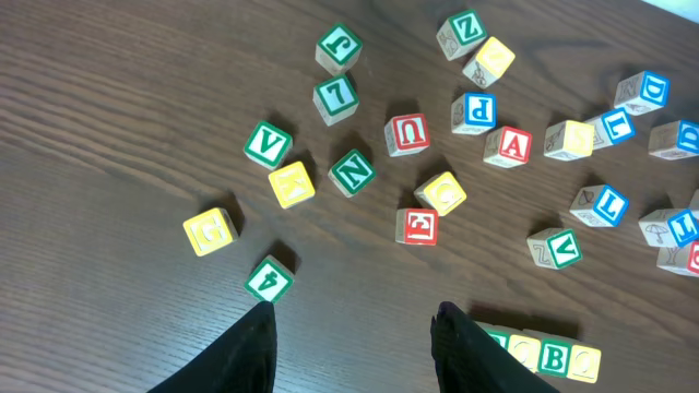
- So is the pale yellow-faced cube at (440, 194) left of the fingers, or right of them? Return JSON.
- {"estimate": "right"}
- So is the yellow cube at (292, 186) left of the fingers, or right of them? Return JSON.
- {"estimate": "left"}
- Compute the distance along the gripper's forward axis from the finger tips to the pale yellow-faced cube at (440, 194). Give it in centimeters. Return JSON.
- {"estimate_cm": 20.8}
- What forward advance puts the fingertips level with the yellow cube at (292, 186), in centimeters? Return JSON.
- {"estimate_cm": 19.5}
